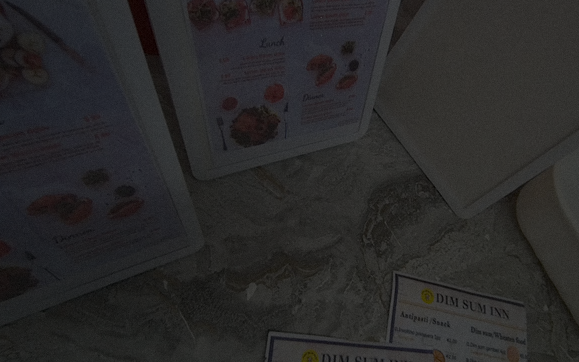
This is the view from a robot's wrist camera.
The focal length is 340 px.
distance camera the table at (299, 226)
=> About 0.294 m from the camera.
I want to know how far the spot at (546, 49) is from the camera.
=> I'd estimate 0.219 m.
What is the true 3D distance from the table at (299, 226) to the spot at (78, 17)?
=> The distance is about 0.199 m.
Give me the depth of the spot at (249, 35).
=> Its depth is about 0.223 m.
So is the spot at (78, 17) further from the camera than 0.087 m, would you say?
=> Yes.
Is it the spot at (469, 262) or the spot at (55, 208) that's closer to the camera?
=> The spot at (55, 208) is nearer the lens.
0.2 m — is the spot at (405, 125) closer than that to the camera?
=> No.
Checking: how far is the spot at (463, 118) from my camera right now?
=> 0.281 m, roughly.
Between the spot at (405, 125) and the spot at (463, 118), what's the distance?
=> My estimate is 0.061 m.
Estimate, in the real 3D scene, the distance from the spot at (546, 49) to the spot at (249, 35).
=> That's roughly 0.208 m.
